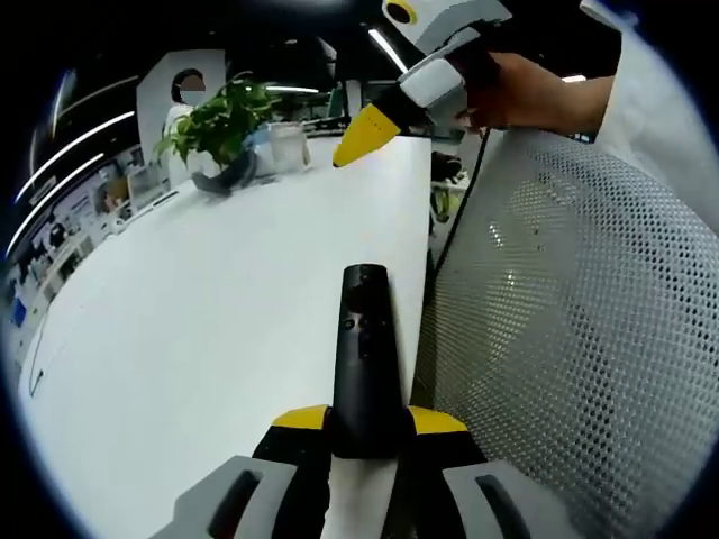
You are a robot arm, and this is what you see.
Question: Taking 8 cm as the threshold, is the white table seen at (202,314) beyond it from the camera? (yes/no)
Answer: Yes

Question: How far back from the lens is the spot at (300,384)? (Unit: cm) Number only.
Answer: 14.1

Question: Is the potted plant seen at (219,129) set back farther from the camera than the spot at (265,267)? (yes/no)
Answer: Yes

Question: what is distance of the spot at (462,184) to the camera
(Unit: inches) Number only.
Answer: 38.4

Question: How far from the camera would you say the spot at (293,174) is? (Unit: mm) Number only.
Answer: 519

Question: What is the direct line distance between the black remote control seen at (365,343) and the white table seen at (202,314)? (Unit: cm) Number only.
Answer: 17.1

